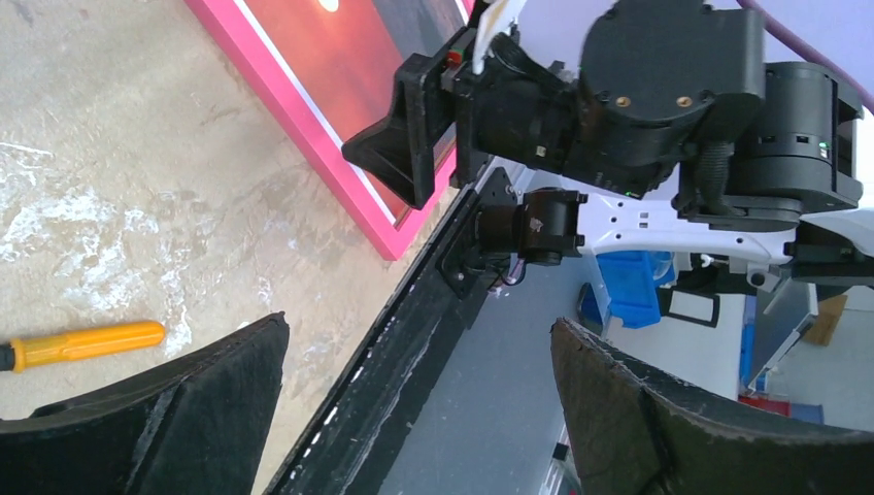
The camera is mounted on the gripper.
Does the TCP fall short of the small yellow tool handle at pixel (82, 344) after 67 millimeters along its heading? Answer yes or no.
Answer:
No.
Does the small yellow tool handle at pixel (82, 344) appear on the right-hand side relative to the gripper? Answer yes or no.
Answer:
No.
